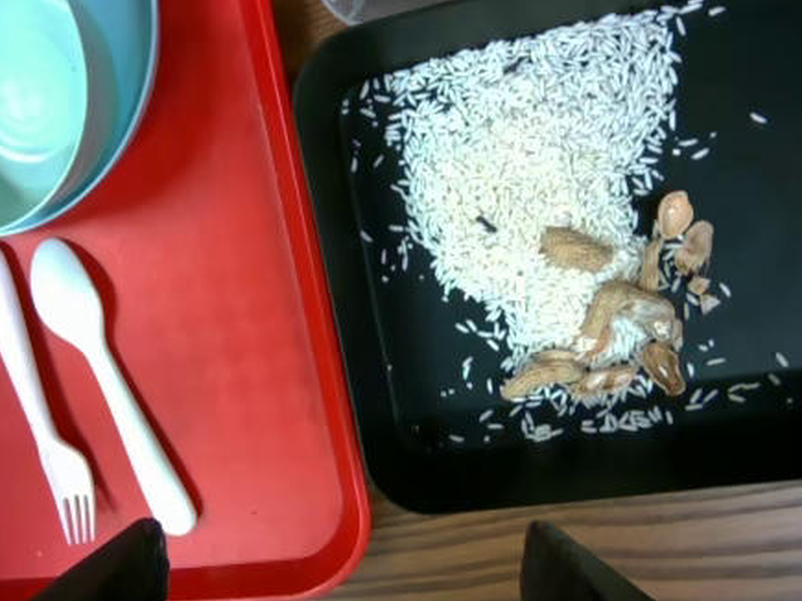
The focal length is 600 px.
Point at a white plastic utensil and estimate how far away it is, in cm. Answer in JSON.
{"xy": [67, 303], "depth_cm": 28.2}
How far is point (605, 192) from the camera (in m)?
0.234
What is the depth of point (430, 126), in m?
0.242
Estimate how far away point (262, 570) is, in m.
0.302
